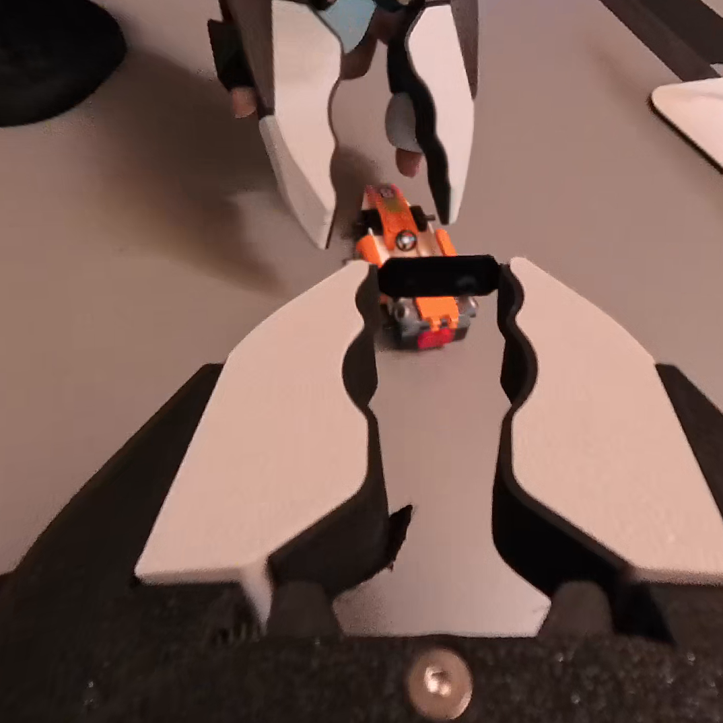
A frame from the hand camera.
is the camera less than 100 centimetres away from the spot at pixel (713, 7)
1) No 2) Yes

2) Yes

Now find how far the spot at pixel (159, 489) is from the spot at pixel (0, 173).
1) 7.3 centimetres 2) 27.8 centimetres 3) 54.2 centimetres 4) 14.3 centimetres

2) 27.8 centimetres

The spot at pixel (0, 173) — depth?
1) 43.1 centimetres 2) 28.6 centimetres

2) 28.6 centimetres

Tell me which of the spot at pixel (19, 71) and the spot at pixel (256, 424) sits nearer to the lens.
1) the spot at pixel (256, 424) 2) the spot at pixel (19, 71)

1) the spot at pixel (256, 424)

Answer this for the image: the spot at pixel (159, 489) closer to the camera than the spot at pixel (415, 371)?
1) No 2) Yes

2) Yes

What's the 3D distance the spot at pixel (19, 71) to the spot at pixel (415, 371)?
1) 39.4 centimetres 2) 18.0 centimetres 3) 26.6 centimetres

3) 26.6 centimetres

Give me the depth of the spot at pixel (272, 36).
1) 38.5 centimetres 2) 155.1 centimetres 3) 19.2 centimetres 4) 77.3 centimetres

3) 19.2 centimetres

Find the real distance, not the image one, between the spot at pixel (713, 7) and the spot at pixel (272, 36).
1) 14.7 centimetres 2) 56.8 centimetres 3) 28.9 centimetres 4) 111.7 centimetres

2) 56.8 centimetres

